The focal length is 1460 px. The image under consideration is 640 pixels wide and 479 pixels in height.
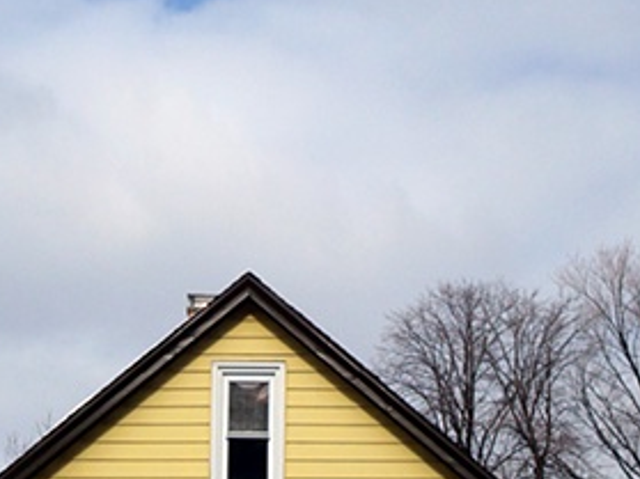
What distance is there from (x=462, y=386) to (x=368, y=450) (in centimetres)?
2632

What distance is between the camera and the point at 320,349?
17.5 meters

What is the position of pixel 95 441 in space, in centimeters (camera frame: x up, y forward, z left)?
(-239, 1718, 267)

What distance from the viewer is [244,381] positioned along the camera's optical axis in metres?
17.6

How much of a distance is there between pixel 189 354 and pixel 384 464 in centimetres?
268

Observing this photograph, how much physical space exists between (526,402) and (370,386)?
26294mm

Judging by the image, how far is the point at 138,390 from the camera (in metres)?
17.4

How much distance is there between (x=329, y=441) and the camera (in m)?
17.4

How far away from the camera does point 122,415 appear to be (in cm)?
1732

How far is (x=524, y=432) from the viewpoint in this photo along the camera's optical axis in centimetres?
4247

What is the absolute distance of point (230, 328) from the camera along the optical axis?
699 inches

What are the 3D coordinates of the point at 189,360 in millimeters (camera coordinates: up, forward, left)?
(-1476, 17632, 1588)

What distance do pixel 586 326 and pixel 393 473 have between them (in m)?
27.7

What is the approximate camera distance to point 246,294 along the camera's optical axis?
17711mm

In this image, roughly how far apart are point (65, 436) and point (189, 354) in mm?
1797

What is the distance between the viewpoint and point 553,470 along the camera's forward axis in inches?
1645

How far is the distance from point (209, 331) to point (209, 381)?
614 millimetres

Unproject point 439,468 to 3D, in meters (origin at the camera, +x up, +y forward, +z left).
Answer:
(-2.71, 17.29, -1.41)
